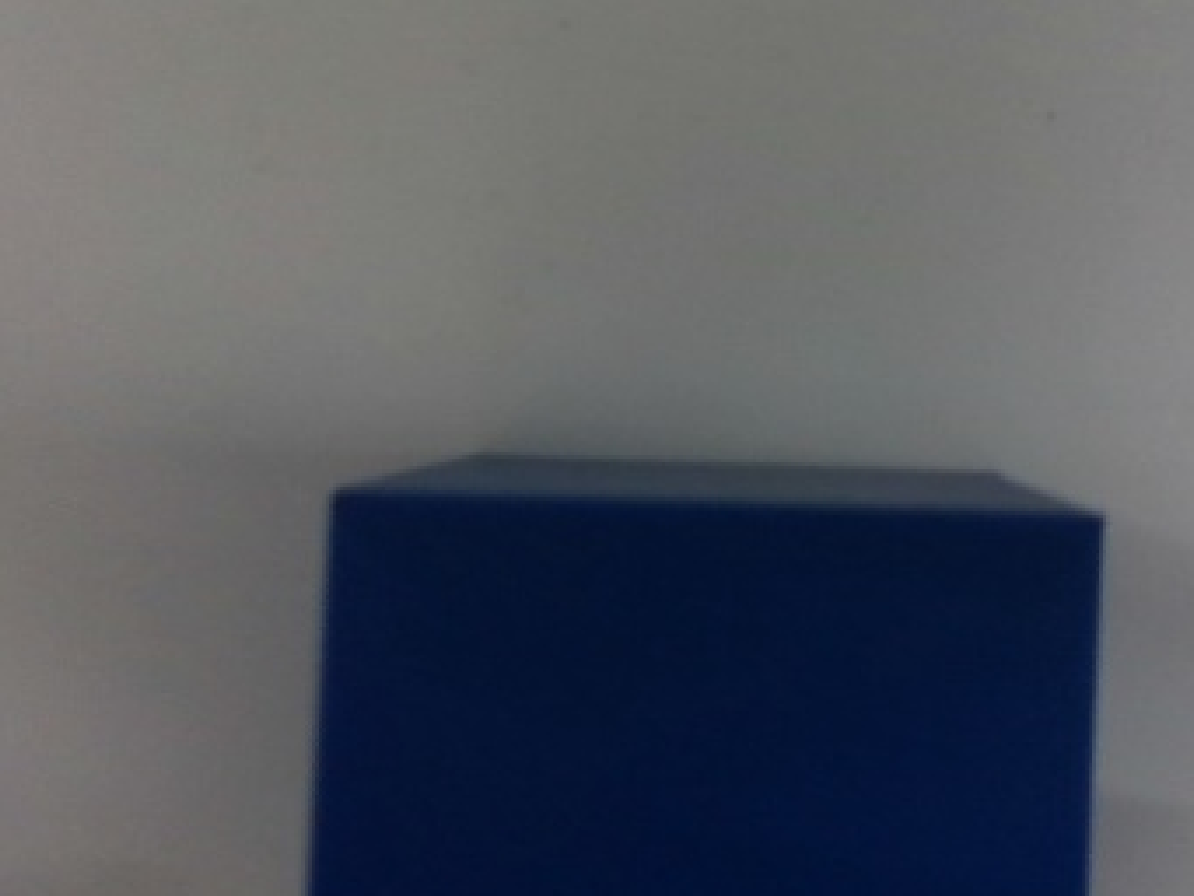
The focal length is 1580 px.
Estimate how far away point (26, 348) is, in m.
0.162
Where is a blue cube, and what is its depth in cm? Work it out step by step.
Position in the image: (709, 743)
Edge pixels: (321, 736), (1090, 759)
Span in the image = sqrt((1090 - 321)^2 + (759 - 736)^2) = 769 px
Actual span: about 6.0 cm
Depth = focal length * actual span / span in the image = 1580 * 6.0 / 769 = 12.3 cm
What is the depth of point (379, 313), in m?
0.161
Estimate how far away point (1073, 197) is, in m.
0.158
